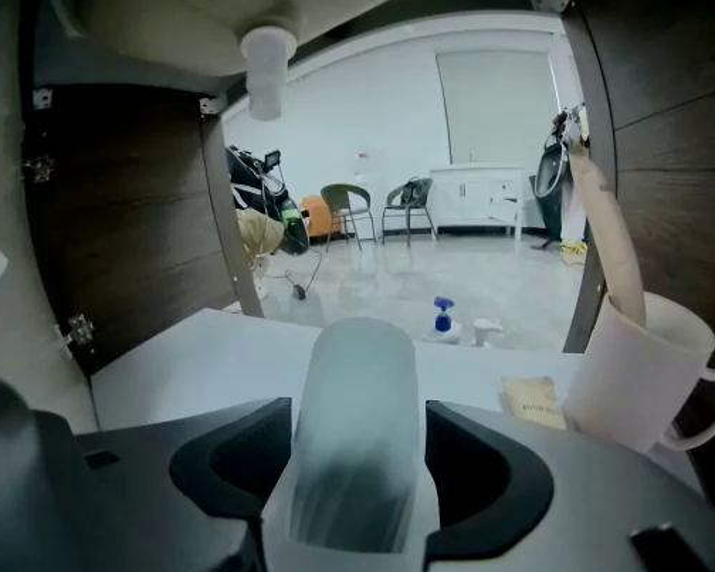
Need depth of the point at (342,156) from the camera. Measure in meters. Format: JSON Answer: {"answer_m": 2.96}
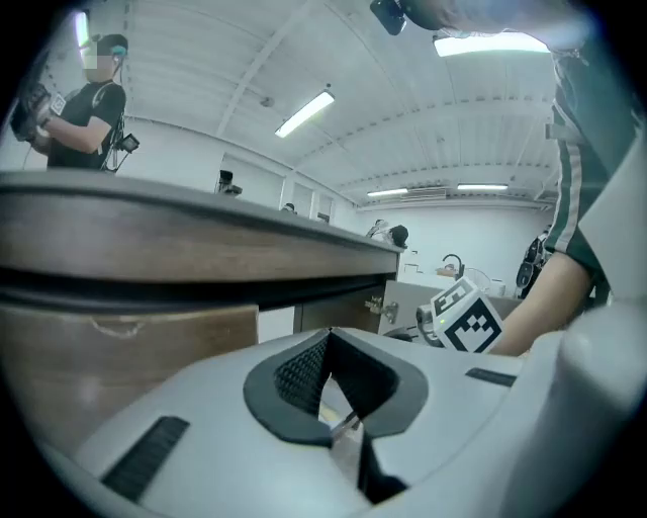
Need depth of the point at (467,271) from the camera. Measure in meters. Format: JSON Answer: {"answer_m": 3.24}
